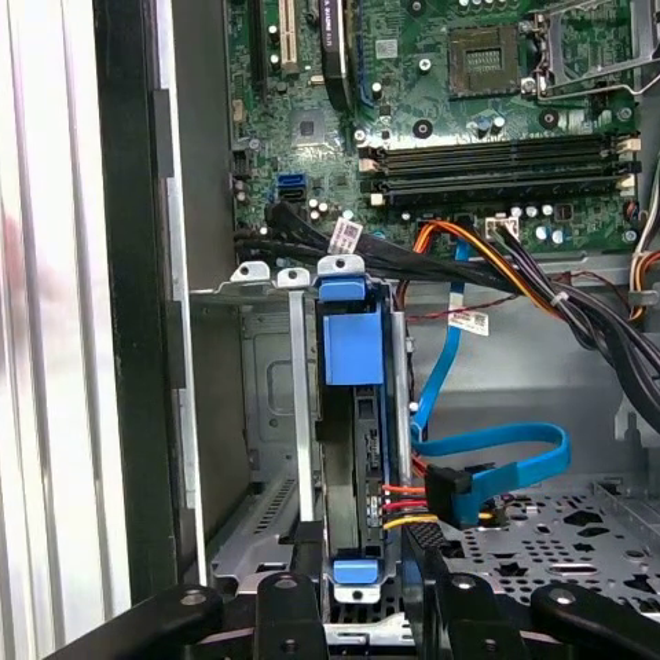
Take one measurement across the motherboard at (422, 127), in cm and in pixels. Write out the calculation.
Real size ~ 24.6 cm
Edge pixels: (233, 127), (637, 127)
Size in the image = 637 - 233 = 404 px
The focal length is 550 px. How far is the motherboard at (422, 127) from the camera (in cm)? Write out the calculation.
Distance = focal length * real size / size in the image = 550 * 24.6 / 404 = 33.5 cm
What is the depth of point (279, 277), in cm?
20.4
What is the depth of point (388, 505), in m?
0.20
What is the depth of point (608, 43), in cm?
32.0
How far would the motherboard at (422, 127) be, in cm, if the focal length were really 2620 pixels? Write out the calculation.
Distance = focal length * real size / size in the image = 2620 * 24.6 / 404 = 159.5 cm
